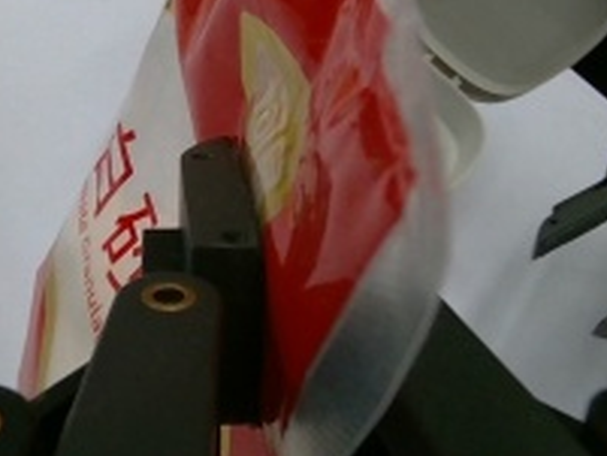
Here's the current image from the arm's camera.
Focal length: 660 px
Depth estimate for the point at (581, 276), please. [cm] about 47.1 cm
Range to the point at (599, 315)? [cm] about 46.3 cm
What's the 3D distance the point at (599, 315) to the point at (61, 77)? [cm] about 36.4 cm
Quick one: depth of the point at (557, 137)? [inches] about 20.9 in
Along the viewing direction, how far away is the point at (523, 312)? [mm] about 430 mm
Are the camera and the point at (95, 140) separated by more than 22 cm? yes
